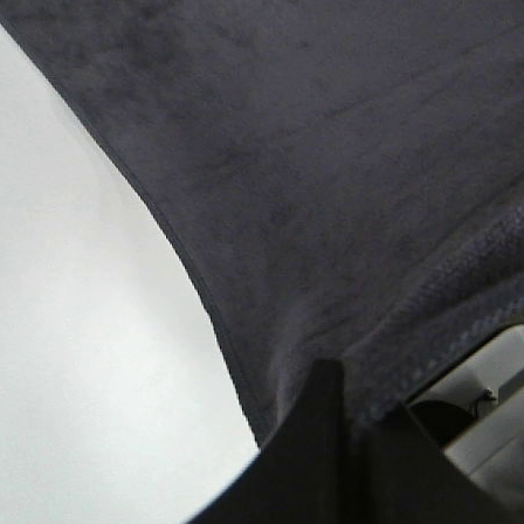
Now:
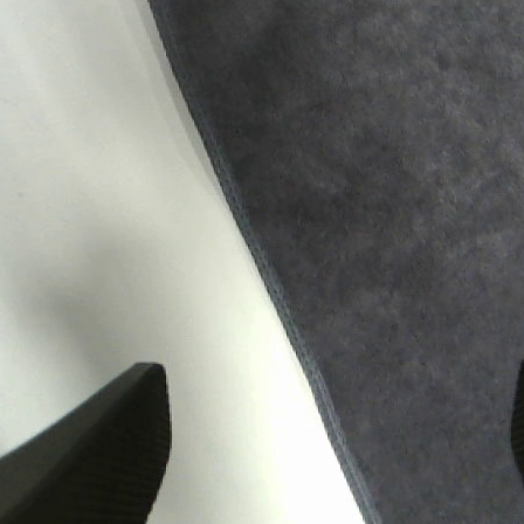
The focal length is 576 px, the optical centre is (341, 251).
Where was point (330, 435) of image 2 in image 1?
[102, 146]
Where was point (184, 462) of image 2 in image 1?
[7, 163]
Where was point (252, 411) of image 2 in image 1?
[47, 132]
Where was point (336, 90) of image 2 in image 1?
out of view
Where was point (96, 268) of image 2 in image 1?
out of view
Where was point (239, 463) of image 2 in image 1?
[43, 163]
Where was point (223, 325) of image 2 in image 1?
[22, 82]
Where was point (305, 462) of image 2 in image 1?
[87, 163]
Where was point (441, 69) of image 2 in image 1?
out of view
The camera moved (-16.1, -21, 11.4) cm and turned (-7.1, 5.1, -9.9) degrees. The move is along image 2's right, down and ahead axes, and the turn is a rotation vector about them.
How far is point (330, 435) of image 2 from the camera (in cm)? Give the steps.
Same point in image 1: (102, 146)
Lens distortion: small
With the camera's turn undone = (102, 146) rotated by (7.1, -5.1, 9.9) degrees = (60, 16)
Parallax in y = 16 − 435 = -419 px
Pixels from centre = 16 − 251 = -235 px
Depth = (focal length × move down − pixels from centre × move ahead) / parallax = (576 × (-21) − (-235) × 11.4) / (-419) = (-12096 − (-2679)) / (-419) = -9417 / (-419) = 22.5 cm
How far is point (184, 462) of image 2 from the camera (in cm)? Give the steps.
Same point in image 1: (7, 163)
Lens distortion: small
With the camera's turn undone = (7, 163) rotated by (7.1, -5.1, 9.9) degrees = (-50, 14)
Parallax in y = 14 − 462 = -448 px
Pixels from centre = 14 − 251 = -237 px
Depth = (focal length × move down − pixels from centre × move ahead) / parallax = (576 × (-21) − (-237) × 11.4) / (-448) = (-12096 − (-2701.8)) / (-448) = -9394.2 / (-448) = 21.0 cm
